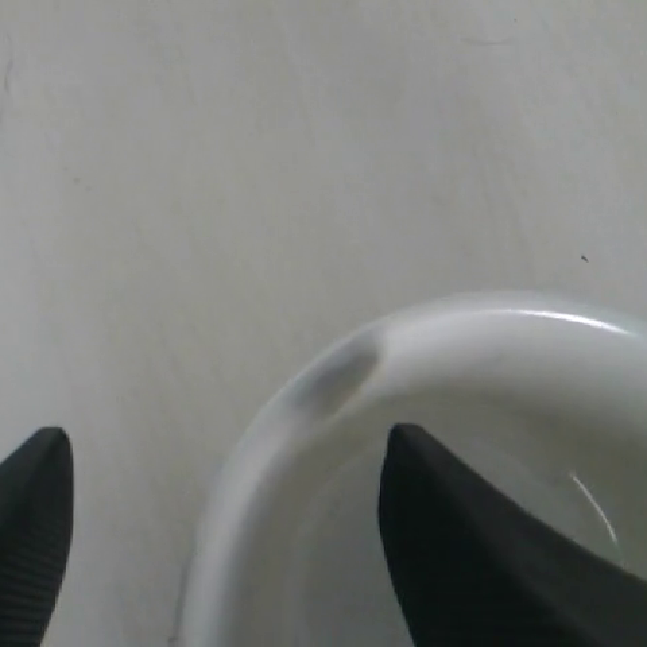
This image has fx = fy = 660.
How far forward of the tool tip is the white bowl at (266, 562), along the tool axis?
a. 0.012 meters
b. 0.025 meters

b.

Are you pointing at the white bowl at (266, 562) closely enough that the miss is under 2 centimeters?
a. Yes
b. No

b.

